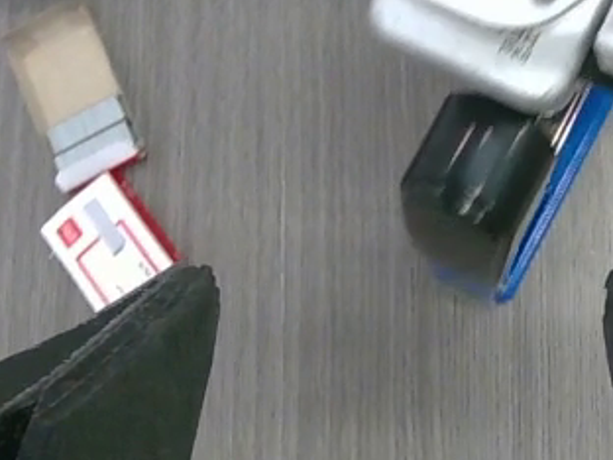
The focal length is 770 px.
The spot at [10, 289] lies at roughly 36.1 cm from the camera.
From the look of it, the spot at [511, 366] is 30.0 cm from the camera.
In the comparison between the spot at [97, 166] and the spot at [541, 394], the closer to the camera is the spot at [541, 394].
From the lens, the spot at [162, 417] is about 12.4 cm away.
The picture puts the spot at [525, 378] at a depth of 29.8 cm.
